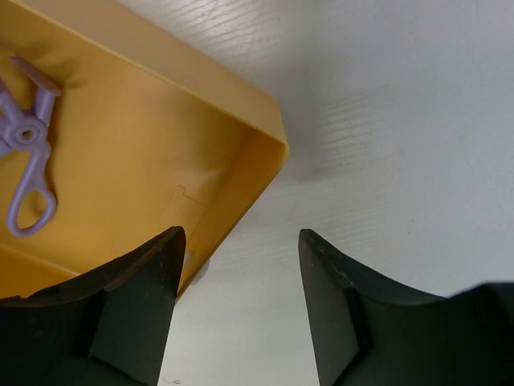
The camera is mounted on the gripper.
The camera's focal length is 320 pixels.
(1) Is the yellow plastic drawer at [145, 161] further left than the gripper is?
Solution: Yes
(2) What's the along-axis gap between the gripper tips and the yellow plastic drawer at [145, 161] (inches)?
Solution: 1.7 in
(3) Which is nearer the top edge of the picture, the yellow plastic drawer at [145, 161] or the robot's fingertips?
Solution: The yellow plastic drawer at [145, 161]
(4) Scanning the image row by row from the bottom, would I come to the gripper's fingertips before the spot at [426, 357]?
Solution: No
